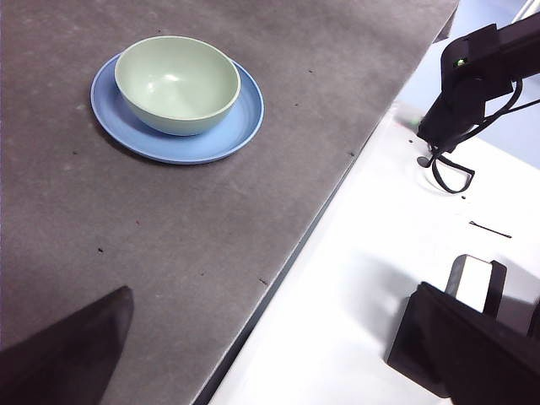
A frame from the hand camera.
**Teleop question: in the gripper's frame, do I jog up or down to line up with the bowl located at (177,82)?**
up

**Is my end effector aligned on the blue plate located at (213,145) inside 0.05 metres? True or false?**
False.

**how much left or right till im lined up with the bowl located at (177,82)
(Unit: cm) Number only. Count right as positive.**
-12.6

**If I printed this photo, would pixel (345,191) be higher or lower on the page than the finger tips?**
Higher.

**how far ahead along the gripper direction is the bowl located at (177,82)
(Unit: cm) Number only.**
40.5

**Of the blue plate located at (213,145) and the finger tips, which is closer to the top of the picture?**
The blue plate located at (213,145).

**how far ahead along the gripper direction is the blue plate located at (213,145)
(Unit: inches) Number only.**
13.7

